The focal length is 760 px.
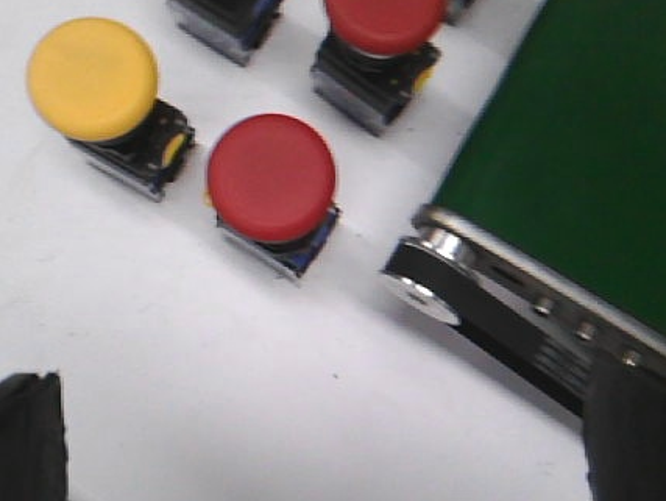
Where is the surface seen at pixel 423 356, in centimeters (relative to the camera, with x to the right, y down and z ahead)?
(3.4, 3.9, 28.5)

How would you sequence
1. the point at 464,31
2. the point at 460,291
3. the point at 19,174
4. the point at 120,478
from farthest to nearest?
the point at 464,31 → the point at 19,174 → the point at 120,478 → the point at 460,291

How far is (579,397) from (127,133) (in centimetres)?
16.1

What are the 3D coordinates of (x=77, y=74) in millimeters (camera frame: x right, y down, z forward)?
(-74, -51, 222)

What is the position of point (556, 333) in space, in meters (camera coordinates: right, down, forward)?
(0.067, 0.025, 0.233)

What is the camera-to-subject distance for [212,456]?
0.900 feet

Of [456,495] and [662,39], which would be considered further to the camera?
[456,495]

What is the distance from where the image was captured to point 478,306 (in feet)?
0.730

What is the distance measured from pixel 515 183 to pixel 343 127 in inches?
3.74

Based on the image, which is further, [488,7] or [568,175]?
[488,7]

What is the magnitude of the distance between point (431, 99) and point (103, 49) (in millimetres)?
134

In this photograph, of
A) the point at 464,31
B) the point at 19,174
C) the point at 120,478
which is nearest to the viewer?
the point at 120,478

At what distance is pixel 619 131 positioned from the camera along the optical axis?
0.232m

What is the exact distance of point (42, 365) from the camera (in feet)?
0.912

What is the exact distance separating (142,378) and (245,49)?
5.05 inches

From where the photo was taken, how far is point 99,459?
10.73 inches

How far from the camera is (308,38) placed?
0.309 metres

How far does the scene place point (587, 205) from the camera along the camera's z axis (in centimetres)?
22.6

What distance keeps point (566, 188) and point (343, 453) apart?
0.403 feet

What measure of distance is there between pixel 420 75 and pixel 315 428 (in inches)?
5.17

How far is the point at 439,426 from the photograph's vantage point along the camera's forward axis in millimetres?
280

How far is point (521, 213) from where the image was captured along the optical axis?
225mm

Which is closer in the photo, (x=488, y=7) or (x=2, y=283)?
(x=2, y=283)
